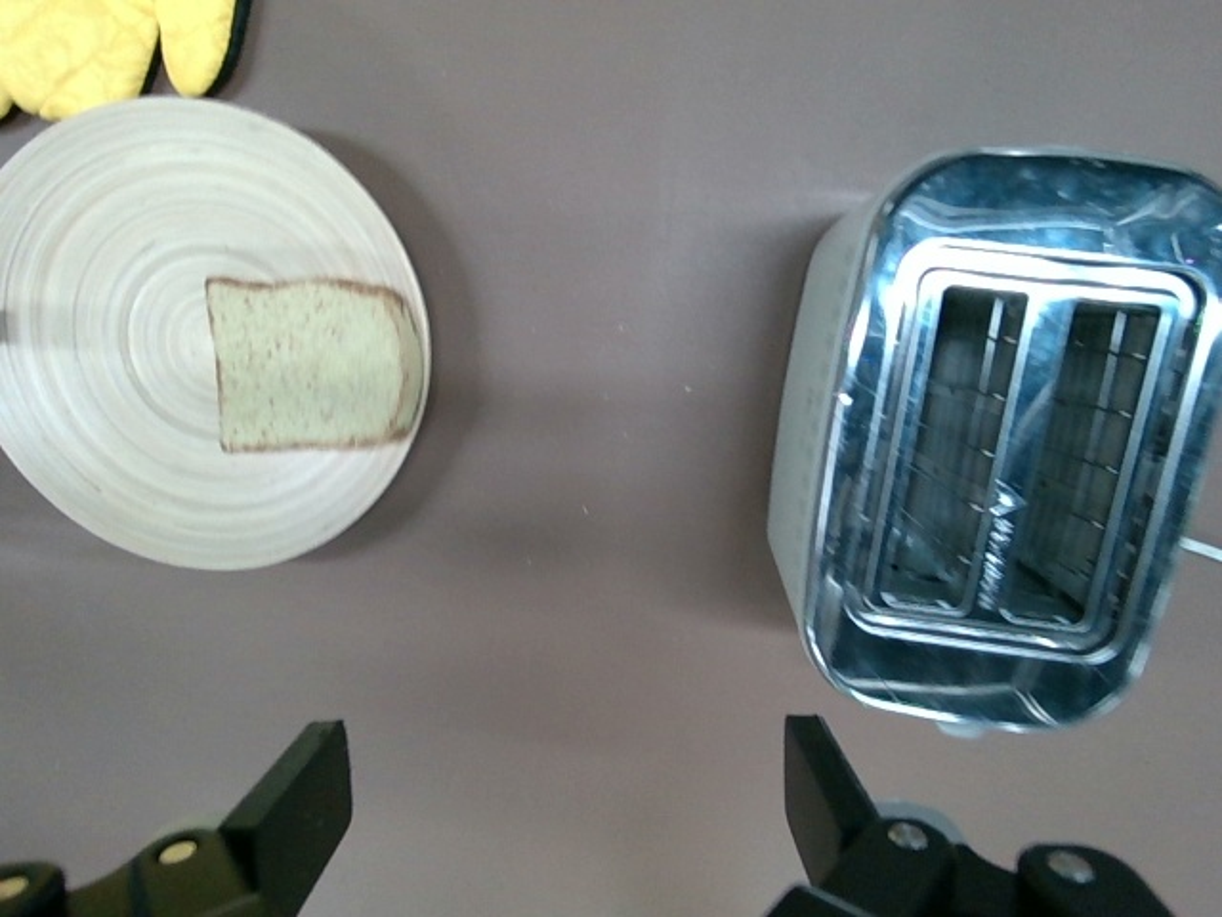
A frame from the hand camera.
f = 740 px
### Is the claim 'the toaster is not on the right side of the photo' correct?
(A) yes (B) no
(B) no

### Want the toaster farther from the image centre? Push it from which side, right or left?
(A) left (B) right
(A) left

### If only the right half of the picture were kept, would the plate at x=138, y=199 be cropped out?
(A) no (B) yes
(B) yes

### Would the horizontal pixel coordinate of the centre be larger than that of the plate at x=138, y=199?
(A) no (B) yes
(B) yes

